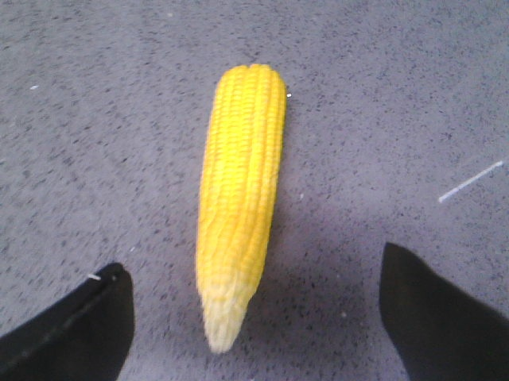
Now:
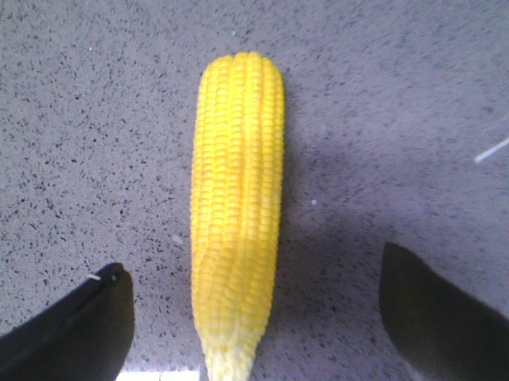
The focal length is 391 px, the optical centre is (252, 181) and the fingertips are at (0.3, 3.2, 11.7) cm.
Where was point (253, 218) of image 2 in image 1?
[255, 193]
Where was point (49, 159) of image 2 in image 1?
[77, 138]
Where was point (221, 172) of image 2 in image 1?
[231, 155]
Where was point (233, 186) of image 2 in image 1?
[241, 166]
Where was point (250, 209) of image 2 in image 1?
[253, 185]
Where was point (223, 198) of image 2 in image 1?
[232, 175]
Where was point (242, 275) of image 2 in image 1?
[243, 238]
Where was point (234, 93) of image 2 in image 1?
[247, 93]
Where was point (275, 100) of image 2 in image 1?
[279, 104]
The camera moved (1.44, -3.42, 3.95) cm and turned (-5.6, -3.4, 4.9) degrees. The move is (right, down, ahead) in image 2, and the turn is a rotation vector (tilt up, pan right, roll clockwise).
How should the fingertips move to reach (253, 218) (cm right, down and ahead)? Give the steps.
In image 1: (255, 193)
Lens distortion: small
Corrected for the turn = (255, 193) rotated by (5.6, 3.4, -4.9) degrees = (278, 153)
Parallax in y = 153 - 218 = -65 px
Pixels from centre = 153 - 181 = -28 px
Depth = (focal length * move down - pixels from centre * move ahead) / parallax = (391 * (-3.42) - (-28) * 3.95) / (-65) = (-1337.22 - (-110.6)) / (-65) = -1226.62 / (-65) = 18.9 cm
Right of the camera = (x - centre x) * depth / focal length = (253 - 252) * 18.9 / 391 = 0.0 cm
Down from the camera = (y - centre y) * depth / focal length = (218 - 181) * 18.9 / 391 = 1.8 cm
Offset = (right, down, depth) - fingertips = (0.0, 1.8, 18.9) - (0.3, 3.2, 11.7) = (-0.3, -1.4, 7.2) cm
Between the fingers? no
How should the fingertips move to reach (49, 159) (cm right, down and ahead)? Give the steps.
In image 1: (77, 138)
Lens distortion: small
Corrected for the turn = (77, 138) rotated by (5.6, 3.4, -4.9) degrees = (97, 114)
Parallax in x = 97 - 49 = 48 px
Pixels from centre = 97 - 252 = -155 px
Depth = (focal length * move right - pixels from centre * move ahead) / parallax = (391 * 1.44 - (-155) * 3.95) / 48 = (563.04 - (-612.25)) / 48 = 1175.29 / 48 = 24.5 cm
Right of the camera ≈ -12.5 cm
Down from the camera ≈ -1.4 cm
Offset = (right, down, depth) - fingertips = (-12.5, -1.4, 24.5) - (0.3, 3.2, 11.7) = (-12.8, -4.6, 12.8) cm
Between the fingers? no
